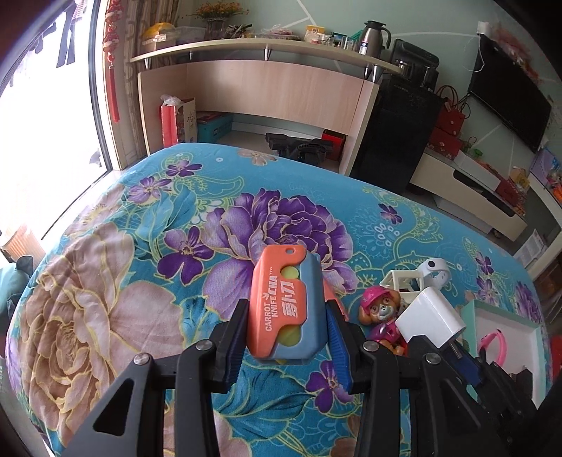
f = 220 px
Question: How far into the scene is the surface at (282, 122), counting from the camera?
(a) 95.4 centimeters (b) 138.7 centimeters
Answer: b

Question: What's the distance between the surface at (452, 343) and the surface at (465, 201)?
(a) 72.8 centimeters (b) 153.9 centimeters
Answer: b

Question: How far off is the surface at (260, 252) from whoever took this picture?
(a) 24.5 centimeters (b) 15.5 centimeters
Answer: a

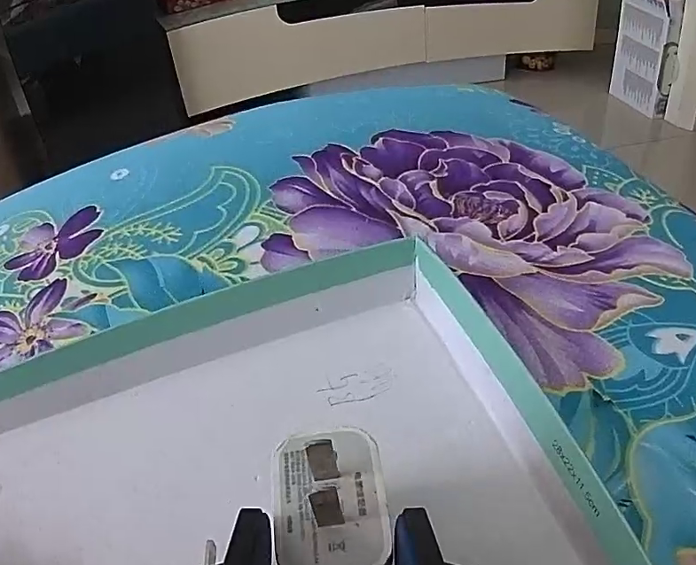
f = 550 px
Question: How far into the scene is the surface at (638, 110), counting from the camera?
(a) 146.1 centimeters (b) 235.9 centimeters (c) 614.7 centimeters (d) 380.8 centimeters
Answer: a

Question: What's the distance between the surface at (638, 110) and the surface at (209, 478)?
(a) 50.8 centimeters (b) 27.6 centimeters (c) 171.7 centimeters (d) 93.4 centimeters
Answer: c

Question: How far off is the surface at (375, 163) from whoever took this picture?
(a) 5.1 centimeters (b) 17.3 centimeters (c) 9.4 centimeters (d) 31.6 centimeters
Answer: d

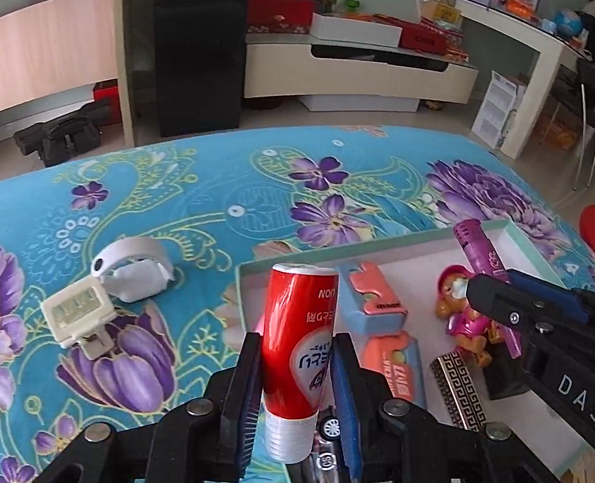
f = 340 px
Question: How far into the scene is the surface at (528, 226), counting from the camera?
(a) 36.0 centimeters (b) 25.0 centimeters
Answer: a

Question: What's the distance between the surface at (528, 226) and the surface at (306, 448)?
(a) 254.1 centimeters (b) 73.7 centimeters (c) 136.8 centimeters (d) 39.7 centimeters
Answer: d

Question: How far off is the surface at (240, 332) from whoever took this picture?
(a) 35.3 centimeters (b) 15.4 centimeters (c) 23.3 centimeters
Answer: c

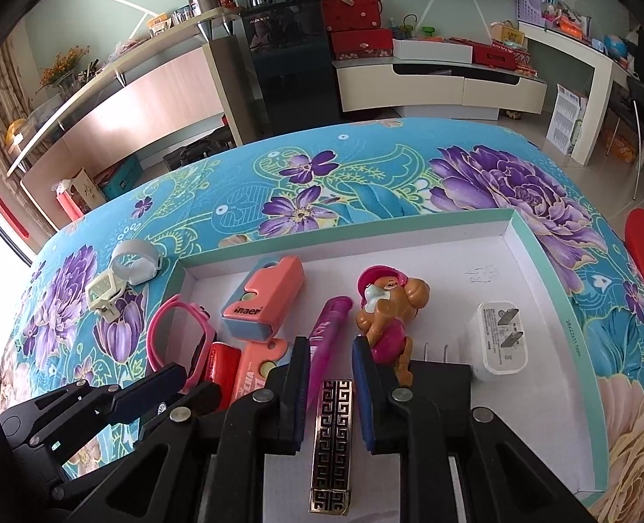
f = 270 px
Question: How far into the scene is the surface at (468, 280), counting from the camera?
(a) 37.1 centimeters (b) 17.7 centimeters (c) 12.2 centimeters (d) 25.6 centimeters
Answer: b

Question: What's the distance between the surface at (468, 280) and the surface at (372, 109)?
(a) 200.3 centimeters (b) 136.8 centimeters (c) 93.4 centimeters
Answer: b

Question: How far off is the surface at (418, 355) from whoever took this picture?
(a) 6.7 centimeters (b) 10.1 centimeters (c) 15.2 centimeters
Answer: c

